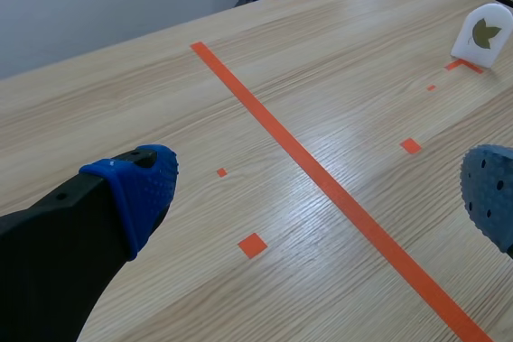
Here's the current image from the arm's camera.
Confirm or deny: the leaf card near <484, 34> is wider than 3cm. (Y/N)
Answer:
Y
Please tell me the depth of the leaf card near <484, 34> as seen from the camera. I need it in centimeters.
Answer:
around 49.9cm
